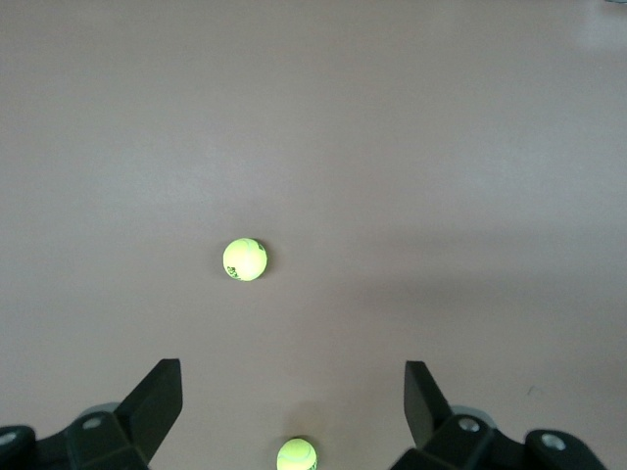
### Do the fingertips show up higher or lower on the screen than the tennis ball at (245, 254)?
lower

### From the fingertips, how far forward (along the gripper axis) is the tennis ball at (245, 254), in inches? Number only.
16.5

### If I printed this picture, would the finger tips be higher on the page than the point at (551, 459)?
yes

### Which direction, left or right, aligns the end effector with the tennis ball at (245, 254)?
left

